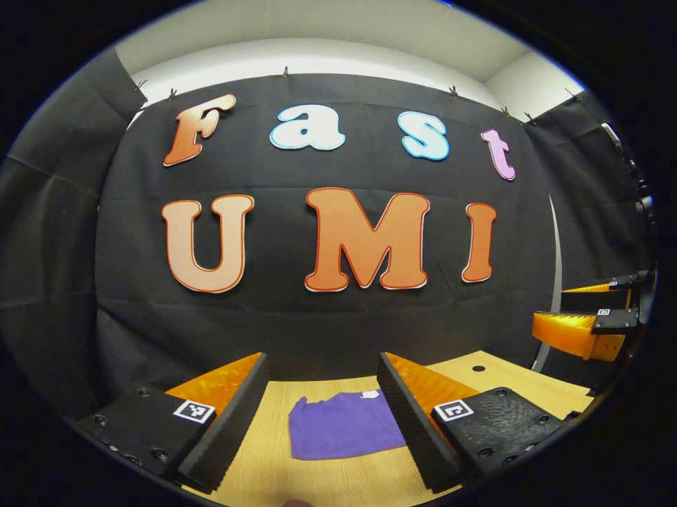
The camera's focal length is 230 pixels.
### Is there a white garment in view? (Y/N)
N

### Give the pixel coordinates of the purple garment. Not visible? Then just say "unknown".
(345, 426)

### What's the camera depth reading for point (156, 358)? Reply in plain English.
I'd estimate 558 mm.

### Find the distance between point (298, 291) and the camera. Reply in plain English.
Looks like 643 mm.

